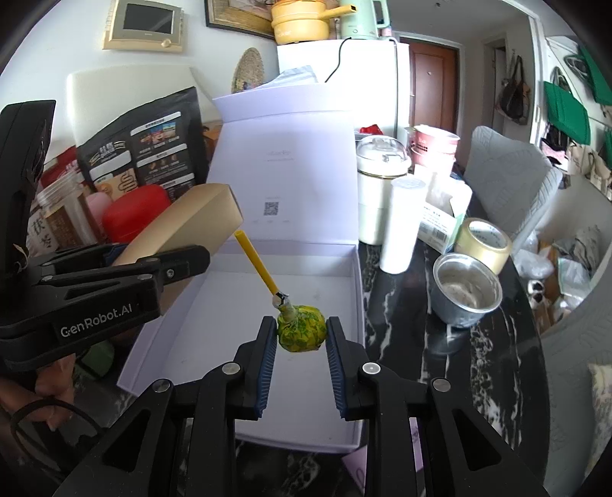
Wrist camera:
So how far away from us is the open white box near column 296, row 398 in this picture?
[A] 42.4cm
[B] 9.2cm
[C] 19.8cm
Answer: [C] 19.8cm
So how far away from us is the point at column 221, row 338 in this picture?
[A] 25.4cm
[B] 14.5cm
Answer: [A] 25.4cm
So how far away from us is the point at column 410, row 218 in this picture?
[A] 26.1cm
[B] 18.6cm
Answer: [A] 26.1cm
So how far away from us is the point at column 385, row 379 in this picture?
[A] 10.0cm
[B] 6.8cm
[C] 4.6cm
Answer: [B] 6.8cm
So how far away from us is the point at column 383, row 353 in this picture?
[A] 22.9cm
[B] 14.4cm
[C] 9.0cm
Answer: [A] 22.9cm
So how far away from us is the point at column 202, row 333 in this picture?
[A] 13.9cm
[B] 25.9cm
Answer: [B] 25.9cm
